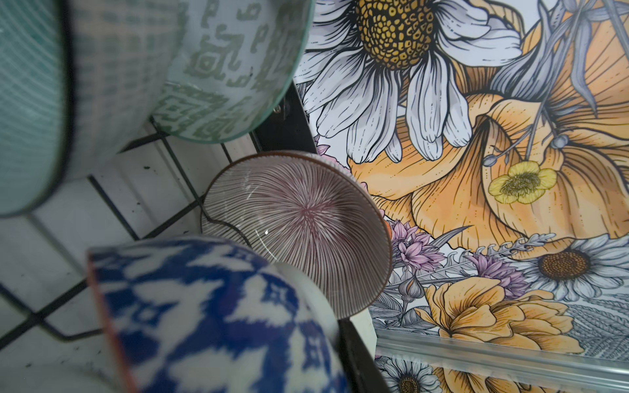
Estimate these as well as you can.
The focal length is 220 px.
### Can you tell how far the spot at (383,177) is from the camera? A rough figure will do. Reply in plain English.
14 in from the camera.

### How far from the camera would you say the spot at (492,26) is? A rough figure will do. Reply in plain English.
The depth is 9 in.

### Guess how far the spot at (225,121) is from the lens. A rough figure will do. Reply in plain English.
Looks like 4 in.

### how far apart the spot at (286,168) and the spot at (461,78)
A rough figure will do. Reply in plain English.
Roughly 10 in.

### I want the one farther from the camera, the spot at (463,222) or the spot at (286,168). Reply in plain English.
Farther: the spot at (463,222)

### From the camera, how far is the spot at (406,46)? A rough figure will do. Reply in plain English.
Its depth is about 10 in.

